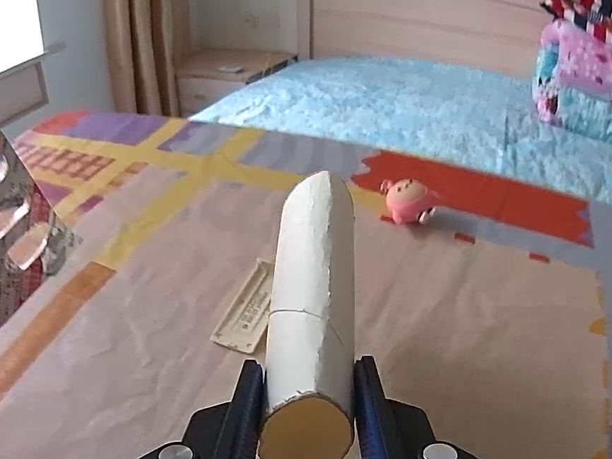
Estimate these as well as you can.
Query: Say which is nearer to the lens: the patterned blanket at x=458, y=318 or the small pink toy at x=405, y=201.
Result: The patterned blanket.
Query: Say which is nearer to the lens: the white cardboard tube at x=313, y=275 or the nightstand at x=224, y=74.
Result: The white cardboard tube.
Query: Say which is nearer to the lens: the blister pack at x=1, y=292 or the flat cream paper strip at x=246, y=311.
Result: The blister pack.
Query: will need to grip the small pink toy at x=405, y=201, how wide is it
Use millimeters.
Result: Approx. 33mm.
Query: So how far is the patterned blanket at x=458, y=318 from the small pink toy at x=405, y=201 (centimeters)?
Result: Approx. 8.5cm.
